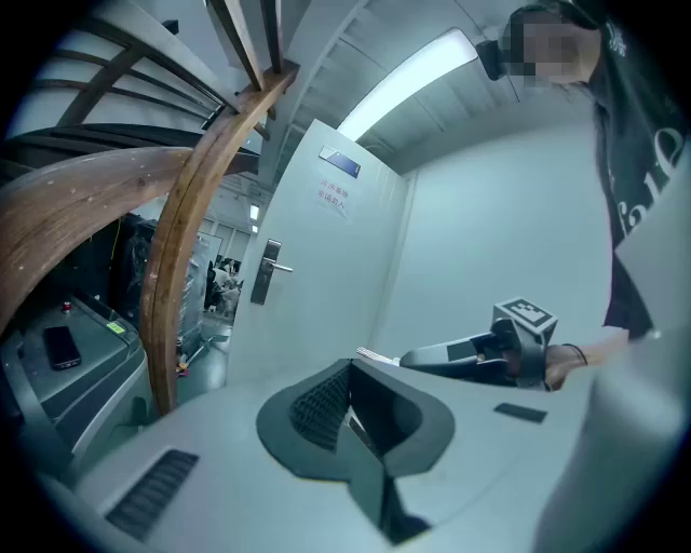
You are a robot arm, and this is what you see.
* **estimated depth of the point at (317,246):** 936 millimetres
* **larger camera distance the point at (306,313) or the point at (275,212):** The point at (306,313)
* **distance camera to the point at (252,200):** 3351 millimetres
* **camera distance difference the point at (368,157) vs the point at (220,178):** 394 millimetres
